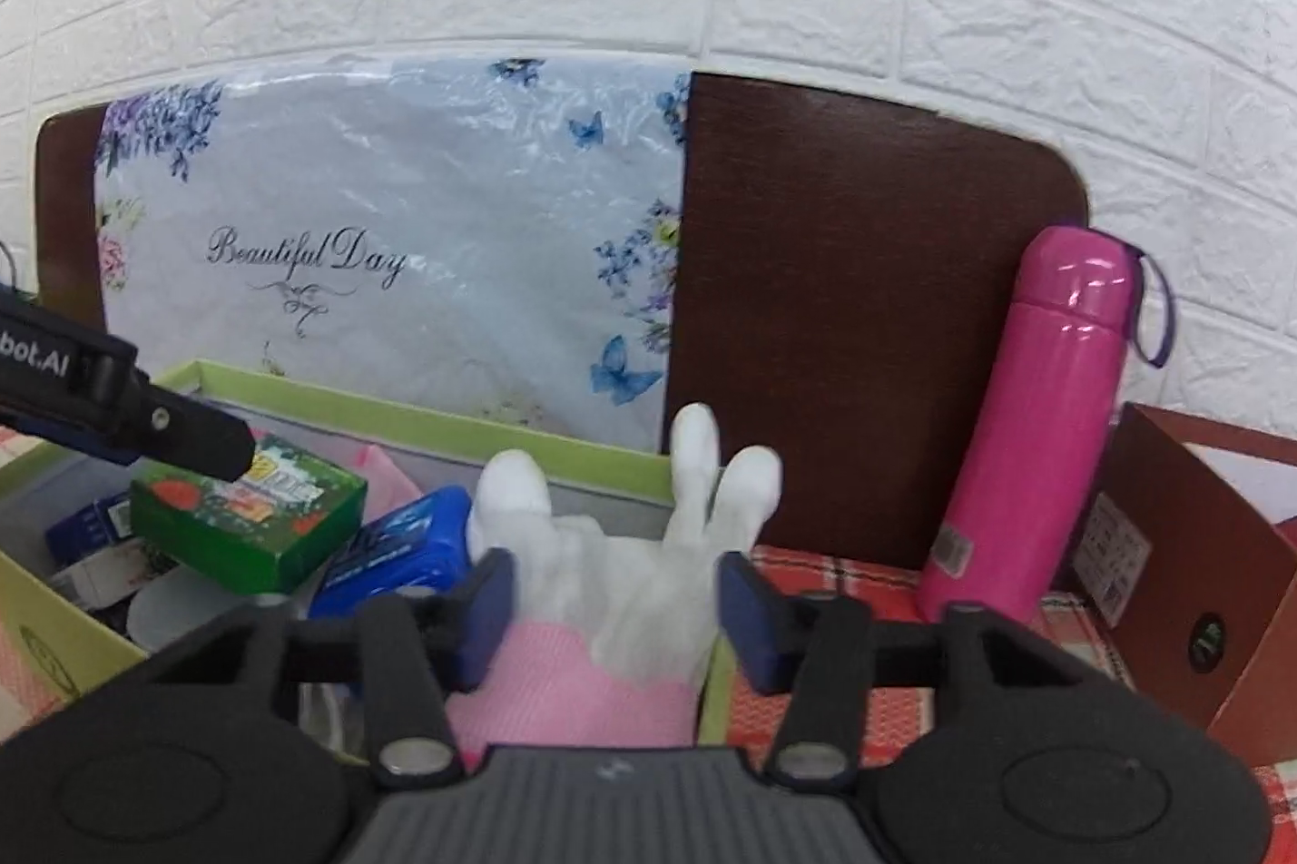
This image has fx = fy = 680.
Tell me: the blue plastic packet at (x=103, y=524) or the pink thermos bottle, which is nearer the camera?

the blue plastic packet

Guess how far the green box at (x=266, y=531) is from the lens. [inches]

6.9 inches

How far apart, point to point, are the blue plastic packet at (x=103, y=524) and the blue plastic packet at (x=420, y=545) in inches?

5.2 inches

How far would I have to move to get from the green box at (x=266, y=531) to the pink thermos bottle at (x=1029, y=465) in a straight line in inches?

11.5 inches

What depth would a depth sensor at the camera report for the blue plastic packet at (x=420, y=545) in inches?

7.6 inches

